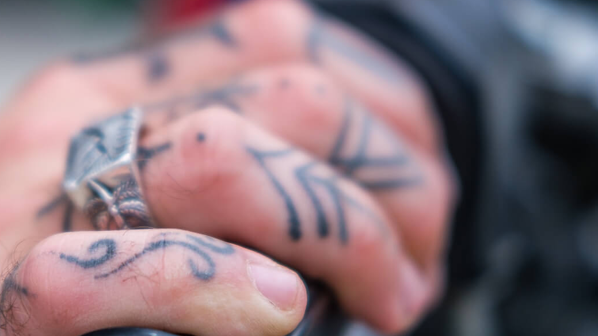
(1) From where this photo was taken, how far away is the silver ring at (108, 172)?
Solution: Approx. 22.8cm
